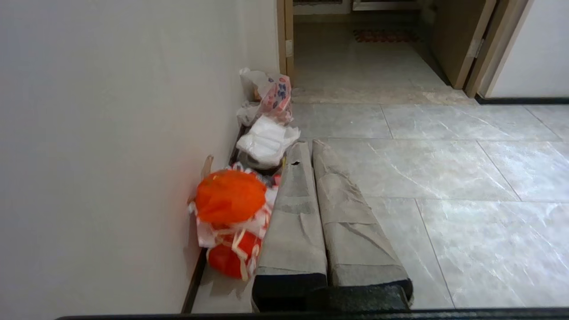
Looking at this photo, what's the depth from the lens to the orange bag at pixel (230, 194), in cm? ~75.9 cm
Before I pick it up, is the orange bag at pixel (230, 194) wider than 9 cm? Yes
